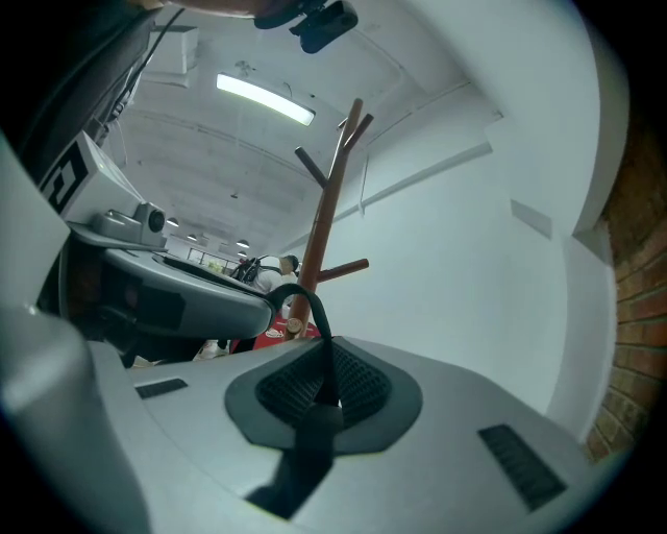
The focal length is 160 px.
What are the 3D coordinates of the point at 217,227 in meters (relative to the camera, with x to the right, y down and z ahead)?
(-3.438, -1.053, 4.109)

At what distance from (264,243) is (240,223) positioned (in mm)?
960

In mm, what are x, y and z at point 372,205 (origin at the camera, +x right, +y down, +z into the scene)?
(388, -528, 1392)

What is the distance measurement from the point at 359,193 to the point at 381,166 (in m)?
0.378

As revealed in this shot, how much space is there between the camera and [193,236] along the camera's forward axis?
14.188 feet

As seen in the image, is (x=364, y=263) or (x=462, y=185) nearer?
(x=364, y=263)

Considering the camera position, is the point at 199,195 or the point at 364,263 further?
the point at 199,195

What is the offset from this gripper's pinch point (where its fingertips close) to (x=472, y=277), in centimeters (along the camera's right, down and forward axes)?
(65.7, 1.7, 47.0)

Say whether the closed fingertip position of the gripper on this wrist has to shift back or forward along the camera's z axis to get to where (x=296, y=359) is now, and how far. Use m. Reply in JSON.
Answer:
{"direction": "back", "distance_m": 0.031}

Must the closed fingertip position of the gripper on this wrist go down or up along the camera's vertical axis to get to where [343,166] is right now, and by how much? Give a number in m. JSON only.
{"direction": "up", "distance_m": 0.243}

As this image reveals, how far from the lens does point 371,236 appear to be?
4.242 feet

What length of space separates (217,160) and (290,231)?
84.03 inches

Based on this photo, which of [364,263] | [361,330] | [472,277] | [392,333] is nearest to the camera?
[364,263]

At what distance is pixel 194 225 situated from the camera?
394.9cm

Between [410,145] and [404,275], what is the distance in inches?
45.94

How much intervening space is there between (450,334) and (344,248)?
3.923 feet

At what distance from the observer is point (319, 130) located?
6.061ft

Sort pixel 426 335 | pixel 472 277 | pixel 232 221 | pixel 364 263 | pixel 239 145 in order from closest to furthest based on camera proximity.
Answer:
pixel 364 263 → pixel 472 277 → pixel 426 335 → pixel 239 145 → pixel 232 221

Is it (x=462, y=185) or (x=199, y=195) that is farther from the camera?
(x=199, y=195)

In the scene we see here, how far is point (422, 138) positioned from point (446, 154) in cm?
38.3

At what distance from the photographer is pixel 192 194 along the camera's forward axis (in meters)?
3.007

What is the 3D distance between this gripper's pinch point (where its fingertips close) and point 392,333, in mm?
919

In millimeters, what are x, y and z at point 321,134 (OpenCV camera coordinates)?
(-135, -1852, 1895)

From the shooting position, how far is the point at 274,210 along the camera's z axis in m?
3.622

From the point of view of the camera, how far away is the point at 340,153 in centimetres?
29.0

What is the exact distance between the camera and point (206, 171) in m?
2.509

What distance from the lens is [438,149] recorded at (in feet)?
2.823
